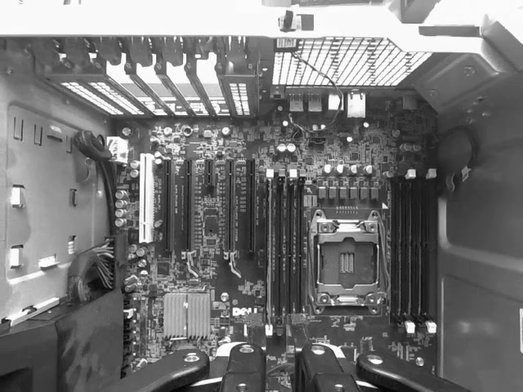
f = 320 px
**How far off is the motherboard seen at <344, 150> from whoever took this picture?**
32.5 cm.

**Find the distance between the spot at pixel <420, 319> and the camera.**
31.2 cm.

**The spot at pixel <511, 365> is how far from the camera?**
22.9 cm.

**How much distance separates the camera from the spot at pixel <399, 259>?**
31.9 cm.

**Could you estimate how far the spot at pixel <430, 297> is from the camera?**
32.0 cm.

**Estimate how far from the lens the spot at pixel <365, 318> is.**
32.1 cm.

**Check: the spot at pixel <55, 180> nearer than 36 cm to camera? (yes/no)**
Yes.

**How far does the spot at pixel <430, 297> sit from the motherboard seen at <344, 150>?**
17.1 cm.

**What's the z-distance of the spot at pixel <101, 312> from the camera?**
25.8 cm.

